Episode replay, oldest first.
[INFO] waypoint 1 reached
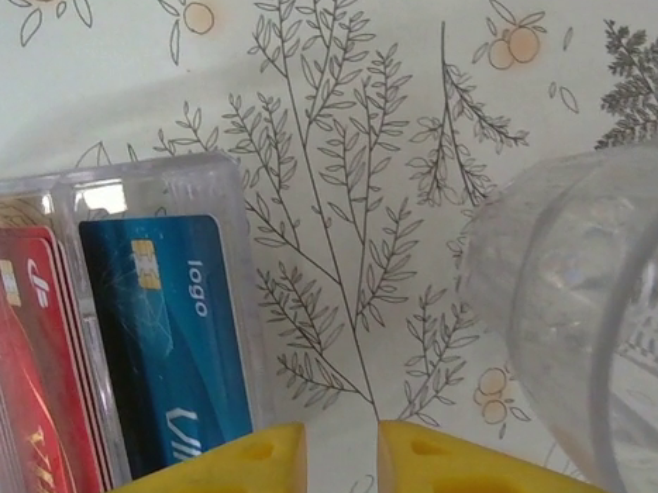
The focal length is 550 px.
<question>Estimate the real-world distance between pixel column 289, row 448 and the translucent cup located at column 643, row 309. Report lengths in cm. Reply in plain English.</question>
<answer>Straight-line distance, pixel column 289, row 448 to the translucent cup located at column 643, row 309: 14 centimeters.</answer>
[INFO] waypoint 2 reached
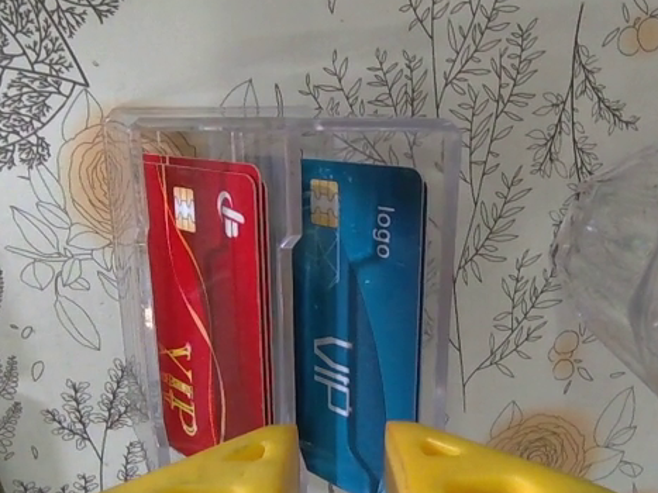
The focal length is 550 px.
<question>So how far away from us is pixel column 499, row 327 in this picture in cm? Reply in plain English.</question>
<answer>The camera's distance to pixel column 499, row 327 comes out to 19 centimeters.</answer>
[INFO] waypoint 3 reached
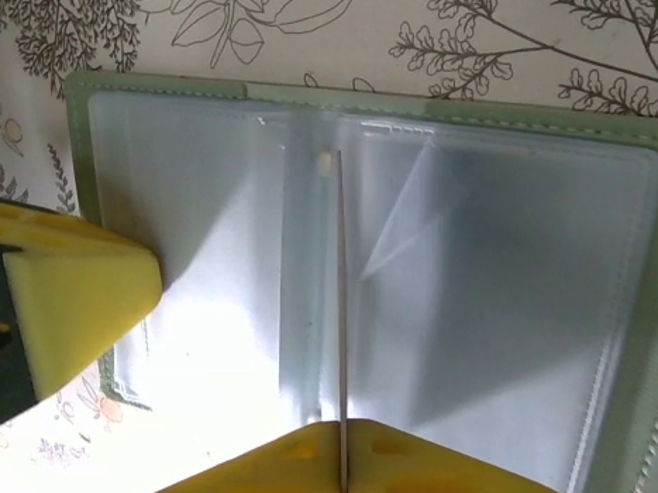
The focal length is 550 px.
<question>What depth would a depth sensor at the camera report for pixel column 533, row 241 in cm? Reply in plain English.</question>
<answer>The z-distance from the camera to pixel column 533, row 241 is 11 centimeters.</answer>
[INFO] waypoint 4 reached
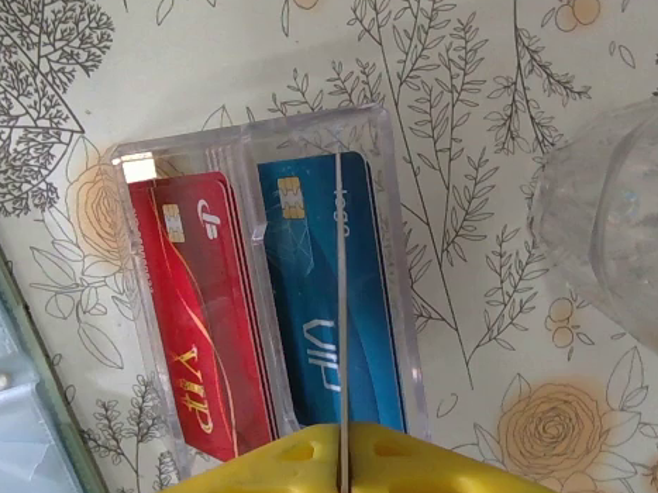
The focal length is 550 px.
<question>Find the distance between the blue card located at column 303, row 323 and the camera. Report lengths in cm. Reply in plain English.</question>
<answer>The blue card located at column 303, row 323 is at a depth of 15 centimeters.</answer>
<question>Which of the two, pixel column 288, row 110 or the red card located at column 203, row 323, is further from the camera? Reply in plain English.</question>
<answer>Of pixel column 288, row 110 and the red card located at column 203, row 323, the one sitting further away is pixel column 288, row 110.</answer>
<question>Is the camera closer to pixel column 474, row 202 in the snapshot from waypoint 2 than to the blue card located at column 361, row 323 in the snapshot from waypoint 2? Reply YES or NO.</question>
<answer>NO</answer>
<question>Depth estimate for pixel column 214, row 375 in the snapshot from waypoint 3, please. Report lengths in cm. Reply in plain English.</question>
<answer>Along the camera's viewing axis, pixel column 214, row 375 in the snapshot from waypoint 3 is 17 centimeters out.</answer>
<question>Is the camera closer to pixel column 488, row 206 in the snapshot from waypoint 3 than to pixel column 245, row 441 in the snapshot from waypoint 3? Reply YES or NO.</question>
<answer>YES</answer>
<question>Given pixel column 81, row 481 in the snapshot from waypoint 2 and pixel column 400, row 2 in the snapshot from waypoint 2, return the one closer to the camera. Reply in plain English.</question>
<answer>Weighing pixel column 81, row 481 in the snapshot from waypoint 2 against pixel column 400, row 2 in the snapshot from waypoint 2 for camera distance, the nearer is pixel column 400, row 2 in the snapshot from waypoint 2.</answer>
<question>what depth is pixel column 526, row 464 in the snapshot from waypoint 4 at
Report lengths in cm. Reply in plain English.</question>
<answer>The distance from the camera to pixel column 526, row 464 in the snapshot from waypoint 4 is 21 centimeters.</answer>
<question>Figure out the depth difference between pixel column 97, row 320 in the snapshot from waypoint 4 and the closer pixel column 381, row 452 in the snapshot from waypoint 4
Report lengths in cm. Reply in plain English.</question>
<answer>From the camera, pixel column 97, row 320 in the snapshot from waypoint 4 is more distant than pixel column 381, row 452 in the snapshot from waypoint 4 by 11 centimeters.</answer>
